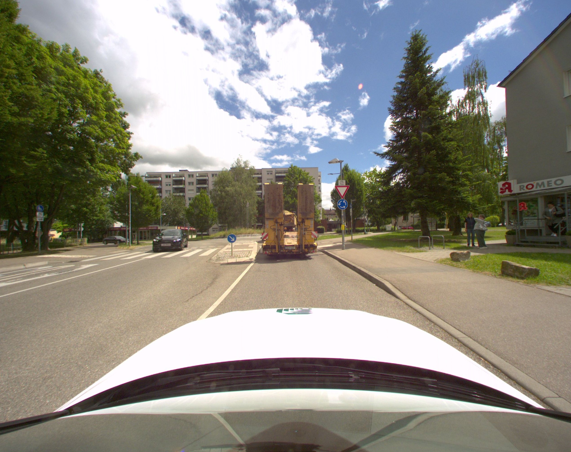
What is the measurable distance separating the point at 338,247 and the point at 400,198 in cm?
674

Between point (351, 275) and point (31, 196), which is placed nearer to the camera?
point (351, 275)

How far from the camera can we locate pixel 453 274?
5.68 m

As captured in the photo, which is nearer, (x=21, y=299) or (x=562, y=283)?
(x=562, y=283)

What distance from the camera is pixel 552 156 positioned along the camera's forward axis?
1111 centimetres

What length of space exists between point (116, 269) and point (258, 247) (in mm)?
8519

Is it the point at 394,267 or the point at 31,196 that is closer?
the point at 394,267

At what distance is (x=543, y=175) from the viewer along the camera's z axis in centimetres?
1146

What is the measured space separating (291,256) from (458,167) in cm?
1260

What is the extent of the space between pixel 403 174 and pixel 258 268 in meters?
14.1

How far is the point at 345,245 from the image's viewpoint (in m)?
14.6

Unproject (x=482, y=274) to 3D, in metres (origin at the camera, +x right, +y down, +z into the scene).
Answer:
(5.21, 1.26, 5.62)

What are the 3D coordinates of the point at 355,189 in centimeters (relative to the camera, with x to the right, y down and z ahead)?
(971, -491, 2986)

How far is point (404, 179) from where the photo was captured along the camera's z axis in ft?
58.3

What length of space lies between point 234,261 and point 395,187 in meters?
14.5

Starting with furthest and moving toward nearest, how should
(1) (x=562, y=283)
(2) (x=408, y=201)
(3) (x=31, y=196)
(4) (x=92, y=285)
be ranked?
(3) (x=31, y=196) > (2) (x=408, y=201) > (4) (x=92, y=285) > (1) (x=562, y=283)

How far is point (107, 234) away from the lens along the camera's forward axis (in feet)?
189

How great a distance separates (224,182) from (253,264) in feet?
170

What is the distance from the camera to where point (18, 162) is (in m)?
11.4

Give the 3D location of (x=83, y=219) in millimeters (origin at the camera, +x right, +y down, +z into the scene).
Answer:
(-25812, -825, 28495)

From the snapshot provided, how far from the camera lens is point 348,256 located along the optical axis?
971cm

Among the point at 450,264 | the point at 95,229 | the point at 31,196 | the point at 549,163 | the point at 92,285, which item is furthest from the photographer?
the point at 95,229

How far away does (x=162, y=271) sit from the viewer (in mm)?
8021
